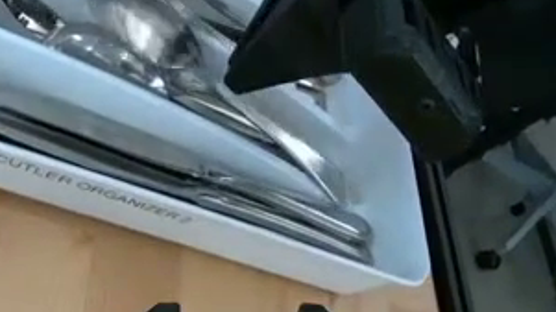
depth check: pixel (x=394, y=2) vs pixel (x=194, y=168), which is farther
Pixel (x=194, y=168)
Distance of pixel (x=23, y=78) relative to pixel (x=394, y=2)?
15.7 centimetres
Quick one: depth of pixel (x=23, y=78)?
25.4 centimetres
